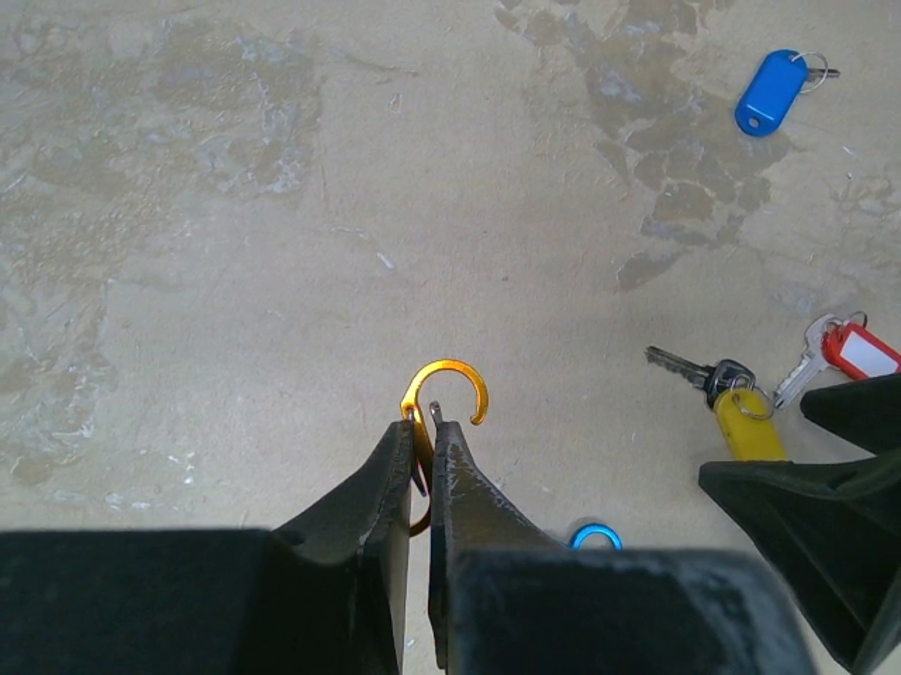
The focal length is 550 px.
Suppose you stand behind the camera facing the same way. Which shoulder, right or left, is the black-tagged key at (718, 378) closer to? right
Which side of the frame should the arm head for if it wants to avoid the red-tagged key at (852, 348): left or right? left
